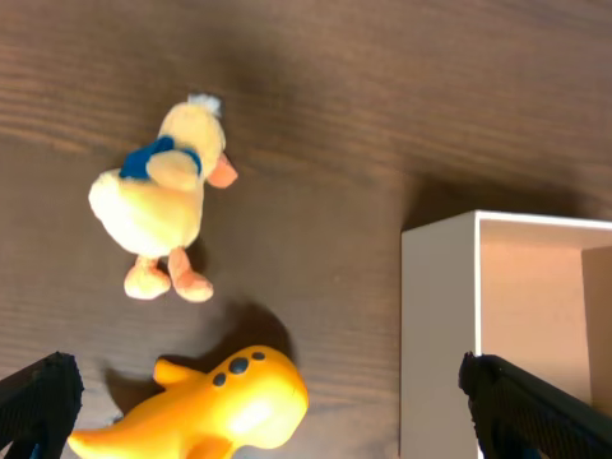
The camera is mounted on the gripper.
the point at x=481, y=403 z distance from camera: 3.7 in
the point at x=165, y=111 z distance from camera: 13.1 in
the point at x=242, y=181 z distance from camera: 13.4 in
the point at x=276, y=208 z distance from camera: 13.6 in
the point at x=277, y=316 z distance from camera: 13.1 in
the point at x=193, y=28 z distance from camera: 13.8 in
